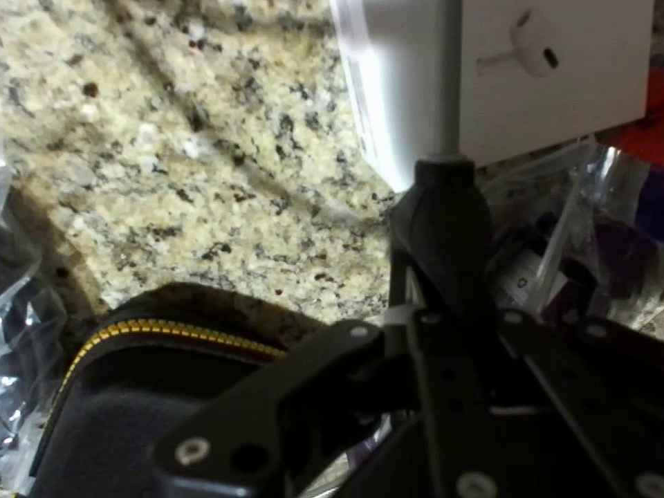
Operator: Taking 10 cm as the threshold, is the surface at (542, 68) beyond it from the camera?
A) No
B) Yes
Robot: B
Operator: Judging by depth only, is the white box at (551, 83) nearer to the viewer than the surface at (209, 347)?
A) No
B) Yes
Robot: B
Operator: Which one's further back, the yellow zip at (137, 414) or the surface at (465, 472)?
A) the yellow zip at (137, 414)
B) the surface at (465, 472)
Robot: A
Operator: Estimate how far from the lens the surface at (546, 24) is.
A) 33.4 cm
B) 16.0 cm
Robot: B
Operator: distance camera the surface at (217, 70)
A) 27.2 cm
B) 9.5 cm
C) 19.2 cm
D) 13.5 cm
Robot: C
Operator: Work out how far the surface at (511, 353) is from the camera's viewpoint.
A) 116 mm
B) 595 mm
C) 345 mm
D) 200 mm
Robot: A
